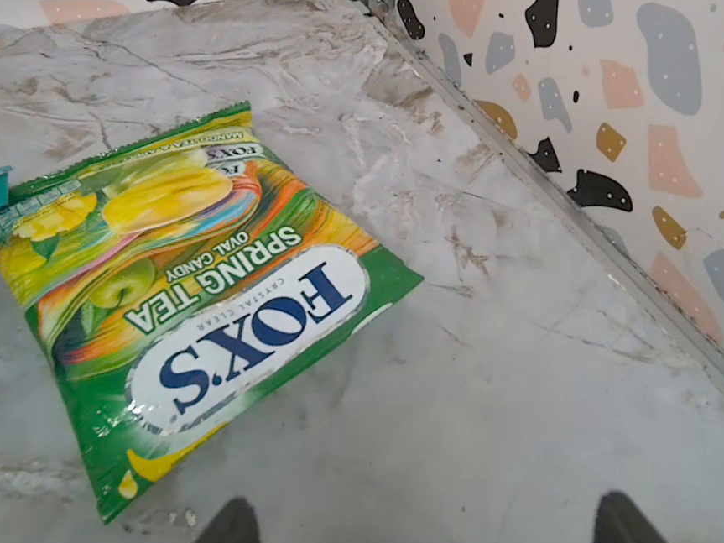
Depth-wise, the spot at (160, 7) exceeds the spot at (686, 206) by 0.159 metres.
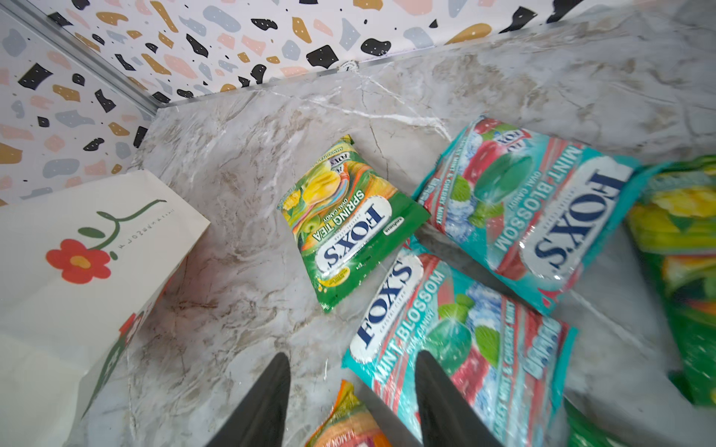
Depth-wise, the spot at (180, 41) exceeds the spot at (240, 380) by 0.193 metres.
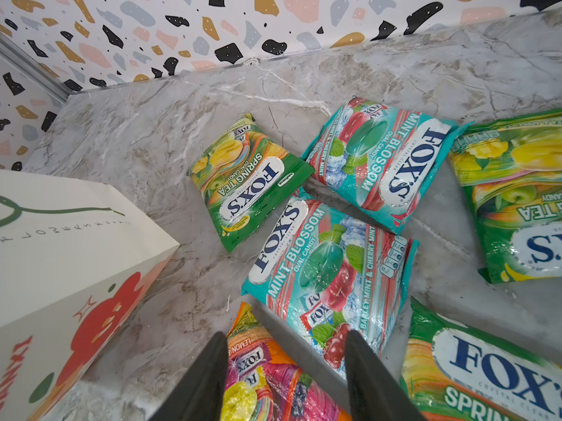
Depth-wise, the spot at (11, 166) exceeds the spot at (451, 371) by 0.430 metres.
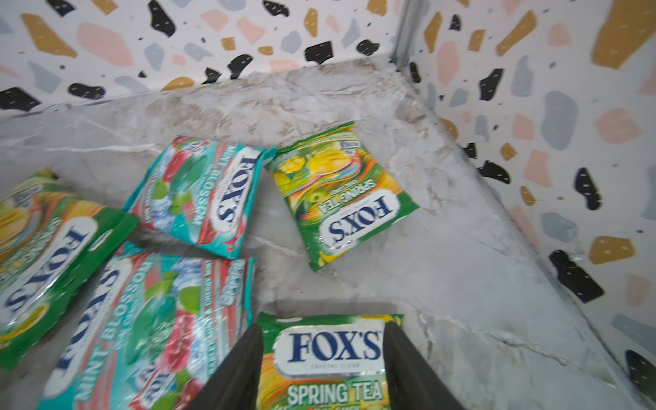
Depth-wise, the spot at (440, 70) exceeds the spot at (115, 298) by 0.207 metres.
